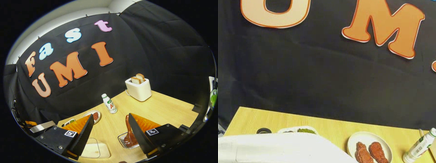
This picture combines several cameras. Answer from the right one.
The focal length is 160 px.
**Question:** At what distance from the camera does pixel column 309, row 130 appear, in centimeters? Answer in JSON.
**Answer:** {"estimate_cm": 56.2}

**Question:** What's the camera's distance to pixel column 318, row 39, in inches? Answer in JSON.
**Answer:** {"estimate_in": 23.4}

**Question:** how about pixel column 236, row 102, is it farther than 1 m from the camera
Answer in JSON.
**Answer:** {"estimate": false}

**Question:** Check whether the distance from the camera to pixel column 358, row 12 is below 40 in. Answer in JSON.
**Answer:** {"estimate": true}

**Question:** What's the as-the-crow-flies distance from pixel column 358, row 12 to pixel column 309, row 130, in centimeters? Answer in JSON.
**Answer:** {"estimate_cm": 55.0}

